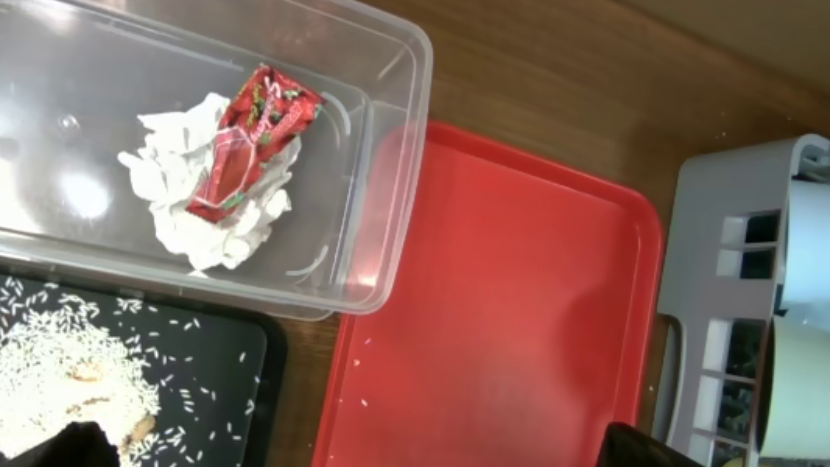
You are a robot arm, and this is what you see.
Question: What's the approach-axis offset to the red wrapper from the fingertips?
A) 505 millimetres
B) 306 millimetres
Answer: B) 306 millimetres

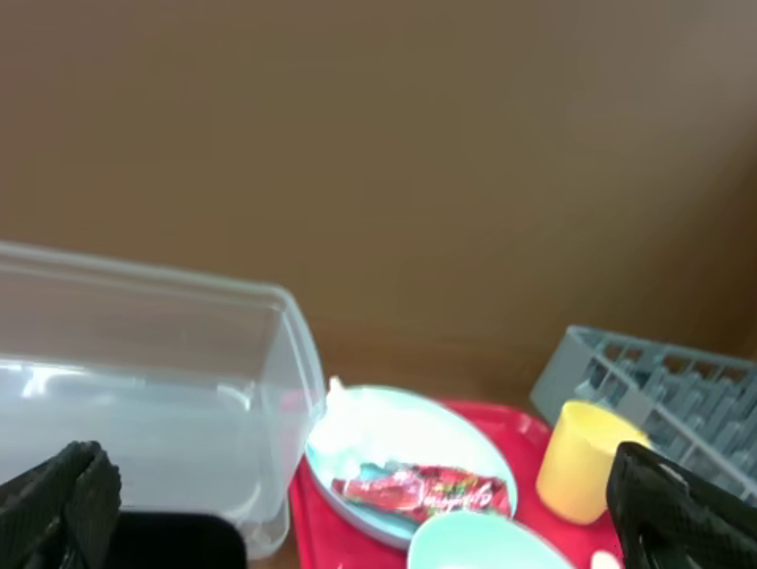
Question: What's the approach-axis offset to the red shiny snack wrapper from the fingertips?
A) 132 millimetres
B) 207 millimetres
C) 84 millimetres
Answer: B) 207 millimetres

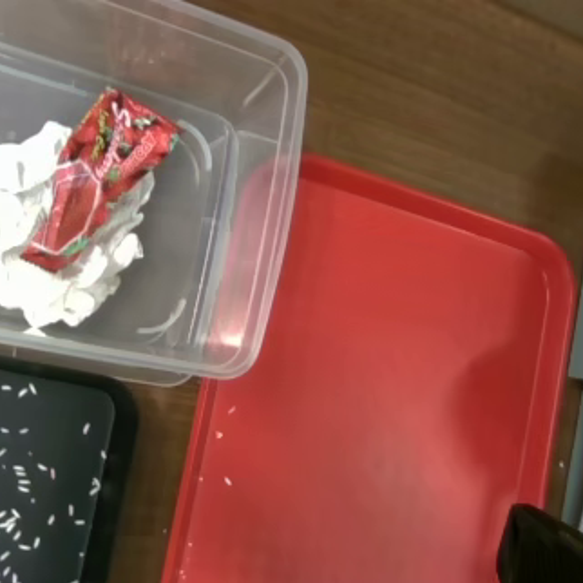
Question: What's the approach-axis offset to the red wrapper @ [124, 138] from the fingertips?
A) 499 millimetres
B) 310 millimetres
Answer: B) 310 millimetres

